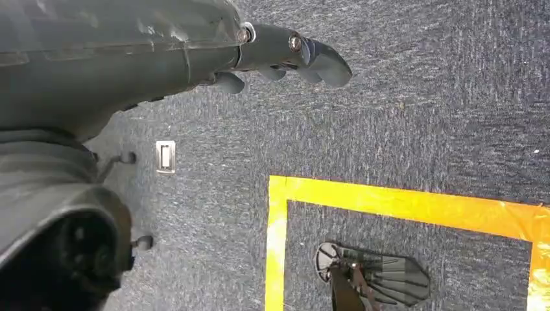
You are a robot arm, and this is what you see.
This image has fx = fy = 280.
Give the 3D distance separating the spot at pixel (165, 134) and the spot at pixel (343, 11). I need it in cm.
61.1 centimetres
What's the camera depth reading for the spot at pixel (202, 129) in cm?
75.3 centimetres
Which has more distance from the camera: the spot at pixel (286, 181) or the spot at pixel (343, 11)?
the spot at pixel (286, 181)
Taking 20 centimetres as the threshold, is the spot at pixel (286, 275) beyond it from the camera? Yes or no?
yes
